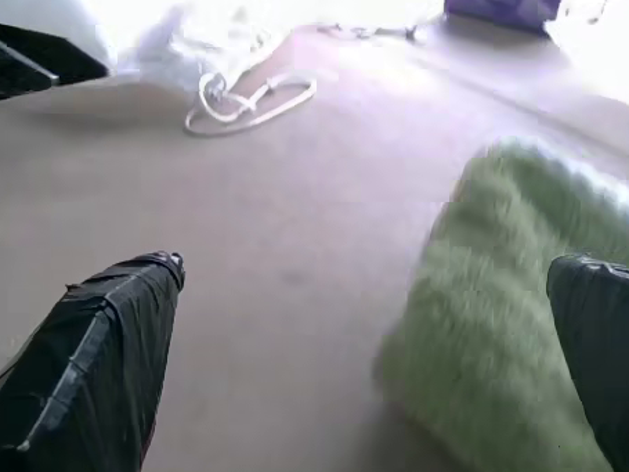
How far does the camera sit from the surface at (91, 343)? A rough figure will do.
65 mm.

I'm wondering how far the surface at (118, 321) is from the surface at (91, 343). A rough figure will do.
7 mm.

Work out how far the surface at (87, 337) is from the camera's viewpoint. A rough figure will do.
66 mm.

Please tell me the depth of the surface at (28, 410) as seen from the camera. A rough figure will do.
56 mm.

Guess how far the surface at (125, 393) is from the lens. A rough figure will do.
73 mm.

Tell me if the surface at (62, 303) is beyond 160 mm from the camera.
No.

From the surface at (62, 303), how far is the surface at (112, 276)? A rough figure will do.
12 mm.

